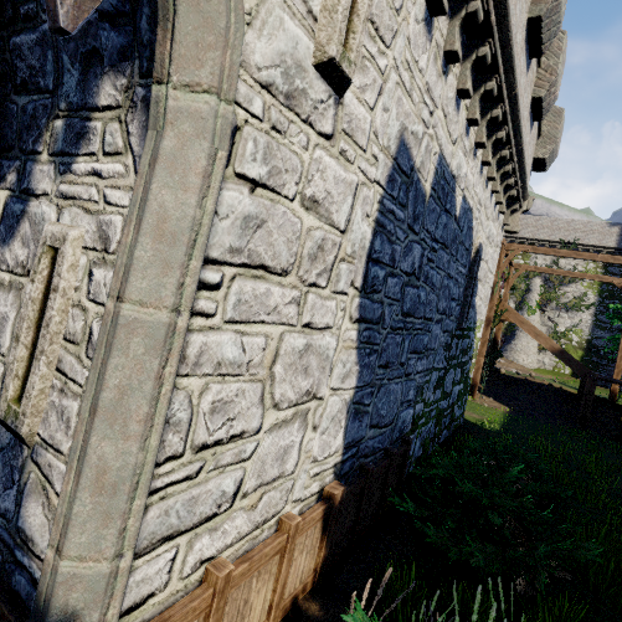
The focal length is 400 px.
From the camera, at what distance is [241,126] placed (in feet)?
8.34

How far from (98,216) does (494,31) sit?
6.65 m

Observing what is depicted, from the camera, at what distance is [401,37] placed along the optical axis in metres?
4.19

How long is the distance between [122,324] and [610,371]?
4887 centimetres

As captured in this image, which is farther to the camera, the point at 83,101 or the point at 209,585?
the point at 209,585

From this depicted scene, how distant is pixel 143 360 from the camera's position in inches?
83.3

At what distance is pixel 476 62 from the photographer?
625 cm

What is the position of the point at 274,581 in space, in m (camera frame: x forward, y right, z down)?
(4.09, -0.35, 2.62)

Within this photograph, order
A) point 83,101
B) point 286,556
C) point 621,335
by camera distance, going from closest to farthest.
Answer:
point 83,101 → point 286,556 → point 621,335

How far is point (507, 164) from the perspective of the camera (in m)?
10.4

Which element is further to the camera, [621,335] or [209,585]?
[621,335]

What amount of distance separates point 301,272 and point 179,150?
5.56 feet

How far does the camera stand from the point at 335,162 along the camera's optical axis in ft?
11.9

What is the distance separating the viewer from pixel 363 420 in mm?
5813

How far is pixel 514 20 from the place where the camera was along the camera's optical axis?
6668mm

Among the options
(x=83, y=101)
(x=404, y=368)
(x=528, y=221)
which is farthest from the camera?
(x=528, y=221)

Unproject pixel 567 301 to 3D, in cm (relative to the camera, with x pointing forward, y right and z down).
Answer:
(4184, 2699, -115)

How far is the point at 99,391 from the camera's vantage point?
2101 millimetres

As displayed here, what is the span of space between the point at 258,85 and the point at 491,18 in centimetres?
524

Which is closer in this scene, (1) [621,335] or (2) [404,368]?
(2) [404,368]

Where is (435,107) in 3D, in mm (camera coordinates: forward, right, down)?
(5639, 1828, -3007)

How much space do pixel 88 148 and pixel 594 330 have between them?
48562 millimetres

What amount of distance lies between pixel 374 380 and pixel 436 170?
3489 mm
